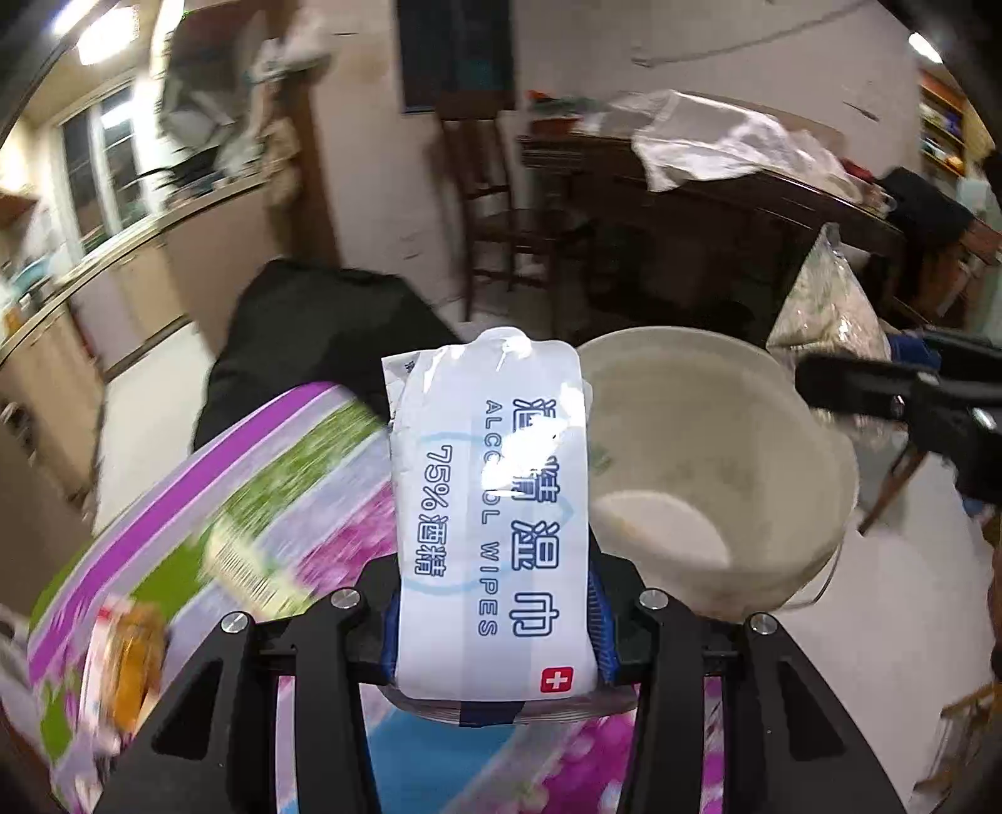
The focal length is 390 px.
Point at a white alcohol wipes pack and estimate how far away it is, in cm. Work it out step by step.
Location: (495, 501)
Edge pixels: (396, 520), (588, 512)
Apparent size = √((588 − 396)² + (520 − 512)²) = 192 px
Physical size ≈ 4.3 cm
Depth = focal length × physical size ÷ apparent size = 390 × 4.3 ÷ 192 = 8.7 cm
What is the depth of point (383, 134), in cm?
105.0
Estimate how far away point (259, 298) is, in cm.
104.6
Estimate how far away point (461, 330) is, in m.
1.483
